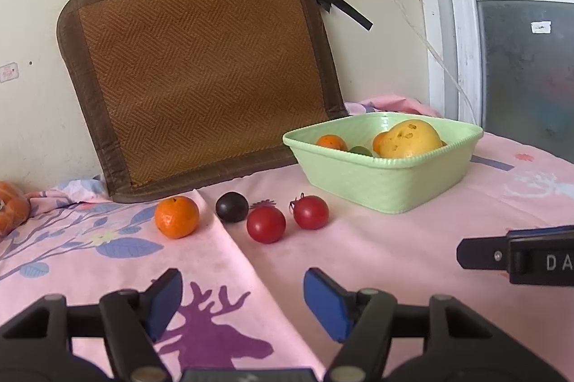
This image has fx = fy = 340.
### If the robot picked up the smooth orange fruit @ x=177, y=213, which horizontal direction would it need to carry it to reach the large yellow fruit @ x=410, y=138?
right

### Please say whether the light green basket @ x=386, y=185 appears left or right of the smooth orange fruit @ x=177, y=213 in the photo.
right

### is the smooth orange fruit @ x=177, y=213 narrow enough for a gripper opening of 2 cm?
no

